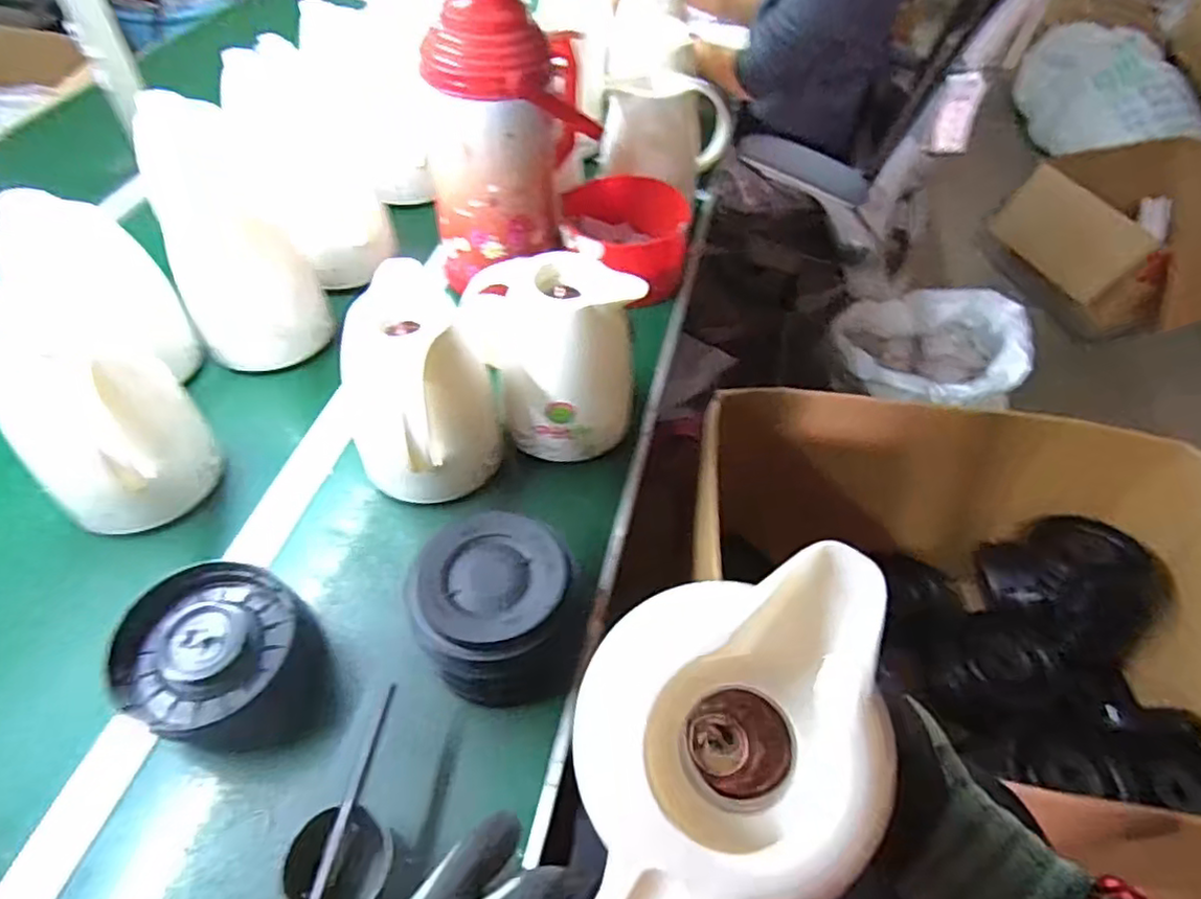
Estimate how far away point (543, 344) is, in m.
0.64
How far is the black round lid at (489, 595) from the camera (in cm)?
56.8
